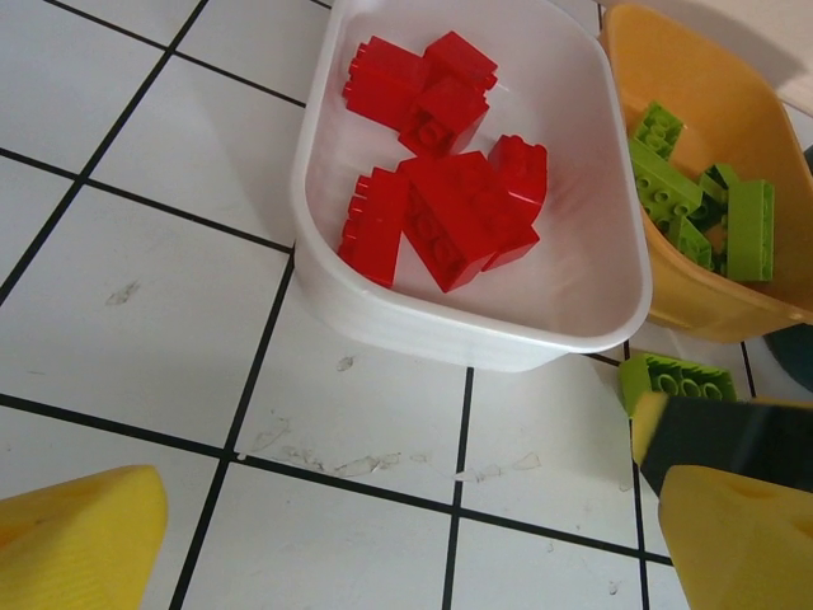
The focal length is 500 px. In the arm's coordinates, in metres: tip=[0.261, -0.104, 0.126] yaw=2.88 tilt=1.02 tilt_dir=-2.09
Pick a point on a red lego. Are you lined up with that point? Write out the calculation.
Red lego: at (371, 234)
Where the gripper would land if lowered vertically: (291, 539)
Error right in the picture ~ 0.017 m
Error up in the picture ~ 0.124 m
Picture right, in the arm's axes = (cos(yaw), sin(yaw)) = (cos(2.88), sin(2.88)) = (-0.966, 0.259)
Picture up, in the arm's axes = (-sin(yaw), cos(yaw)) = (-0.259, -0.966)
Move = error right * picture right + error up * picture up = 0.017 * (-0.966, 0.259) + 0.124 * (-0.259, -0.966) = (-0.049, -0.115) m
Target = tip + move = (0.261, -0.104) + (-0.049, -0.115) = (0.212, -0.219) m
Distance to move = sqrt((-0.049)**2 + (-0.115)**2) = 0.125 m
Lined up (within 0.02 m)? 0.125 >= 0.02, so no
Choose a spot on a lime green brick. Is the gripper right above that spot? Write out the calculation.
Lime green brick: at (658, 130)
Where the gripper would land if lowered vertically: (291, 539)
Error right in the picture ~ 0.238 m
Error up in the picture ~ 0.283 m
Picture right, in the arm's axes = (cos(yaw), sin(yaw)) = (cos(2.88), sin(2.88)) = (-0.966, 0.259)
Picture up, in the arm's axes = (-sin(yaw), cos(yaw)) = (-0.259, -0.966)
Move = error right * picture right + error up * picture up = 0.238 * (-0.966, 0.259) + 0.283 * (-0.259, -0.966) = (-0.303, -0.212) m
Target = tip + move = (0.261, -0.104) + (-0.303, -0.212) = (-0.042, -0.316) m
Distance to move = sqrt((-0.303)**2 + (-0.212)**2) = 0.370 m
Lined up (within 0.02 m)? 0.370 >= 0.02, so no
